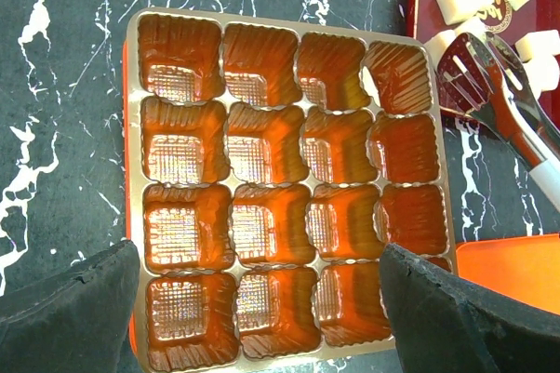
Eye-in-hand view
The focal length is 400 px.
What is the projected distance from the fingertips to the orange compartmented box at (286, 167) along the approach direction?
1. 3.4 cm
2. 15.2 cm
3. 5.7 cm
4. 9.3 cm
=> 4.
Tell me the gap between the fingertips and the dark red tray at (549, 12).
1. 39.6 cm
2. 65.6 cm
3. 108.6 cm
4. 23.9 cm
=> 1.
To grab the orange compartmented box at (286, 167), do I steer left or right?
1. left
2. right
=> 2.
